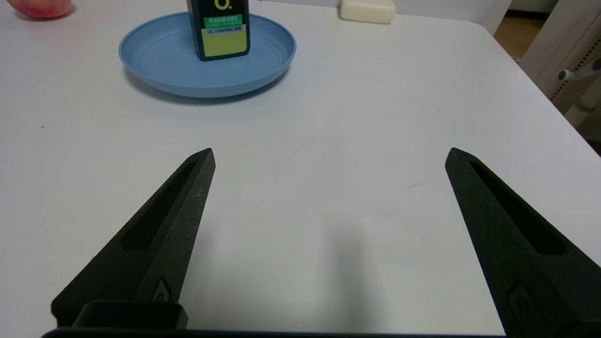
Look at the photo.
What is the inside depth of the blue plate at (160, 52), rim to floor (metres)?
0.022
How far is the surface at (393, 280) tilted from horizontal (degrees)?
0
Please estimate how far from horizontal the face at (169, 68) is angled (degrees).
1
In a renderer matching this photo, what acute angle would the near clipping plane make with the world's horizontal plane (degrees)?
44
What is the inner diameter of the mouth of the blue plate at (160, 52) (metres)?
0.188
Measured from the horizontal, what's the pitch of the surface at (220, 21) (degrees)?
87
